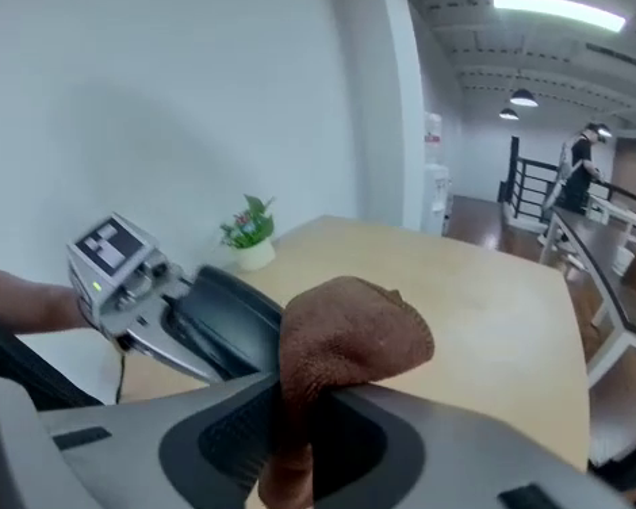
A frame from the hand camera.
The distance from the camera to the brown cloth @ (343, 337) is 9 cm.
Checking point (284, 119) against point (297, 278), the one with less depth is point (297, 278).
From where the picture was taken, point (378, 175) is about 124 cm away.
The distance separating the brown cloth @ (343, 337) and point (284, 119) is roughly 88 cm.
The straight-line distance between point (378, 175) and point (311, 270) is 93 cm.
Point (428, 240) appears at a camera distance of 68 cm.
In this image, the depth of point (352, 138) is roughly 110 cm.
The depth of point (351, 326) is 9 cm.
